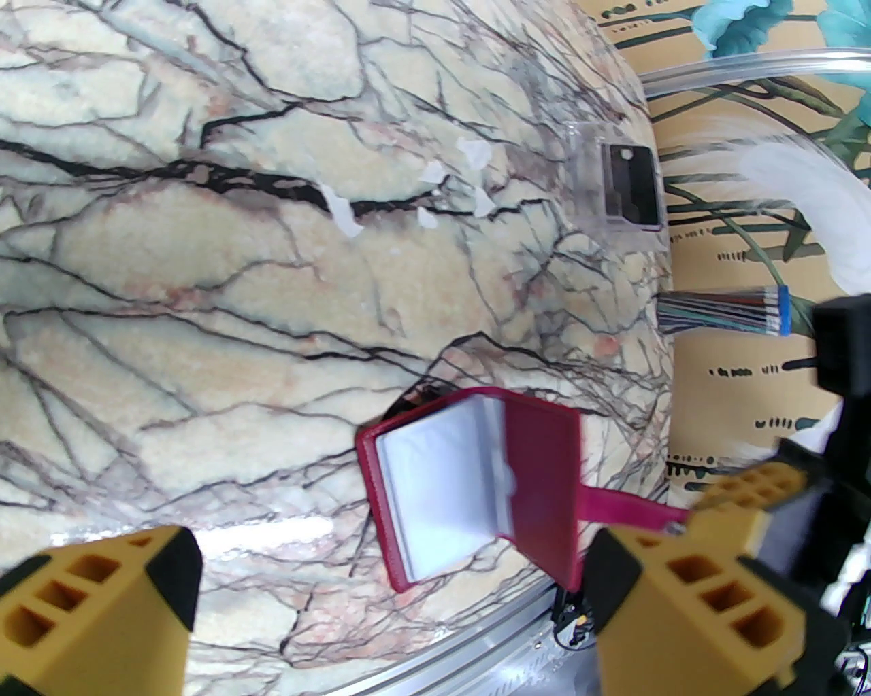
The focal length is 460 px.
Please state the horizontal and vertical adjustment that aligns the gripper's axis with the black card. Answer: 0.24 metres to the right; 0.04 metres up
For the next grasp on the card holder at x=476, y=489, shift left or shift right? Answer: Right
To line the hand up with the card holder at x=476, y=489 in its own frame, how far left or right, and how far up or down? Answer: 0.06 metres to the right; 0.11 metres down
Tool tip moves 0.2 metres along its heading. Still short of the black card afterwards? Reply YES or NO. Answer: YES
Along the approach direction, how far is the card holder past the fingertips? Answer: 0.12 metres
